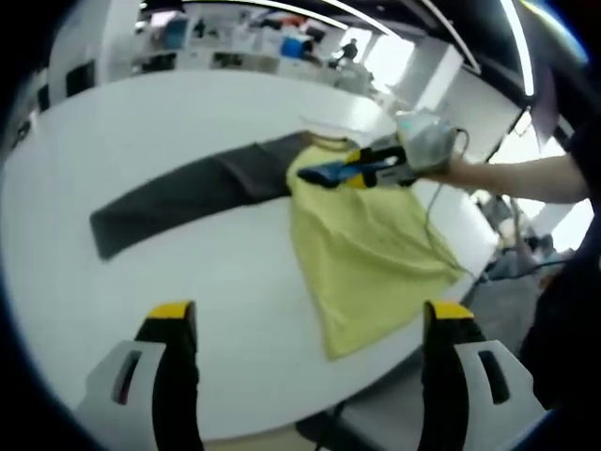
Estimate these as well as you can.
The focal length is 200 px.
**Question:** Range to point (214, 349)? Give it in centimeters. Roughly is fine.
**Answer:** 15 cm

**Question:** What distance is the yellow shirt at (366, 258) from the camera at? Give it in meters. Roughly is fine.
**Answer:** 0.27 m

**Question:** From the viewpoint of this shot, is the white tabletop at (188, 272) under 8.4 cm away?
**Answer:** No

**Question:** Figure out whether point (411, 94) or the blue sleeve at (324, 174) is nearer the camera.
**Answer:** The blue sleeve at (324, 174)

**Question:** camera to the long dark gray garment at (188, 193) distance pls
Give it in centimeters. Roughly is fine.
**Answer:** 24 cm

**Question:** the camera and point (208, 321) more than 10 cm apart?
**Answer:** Yes

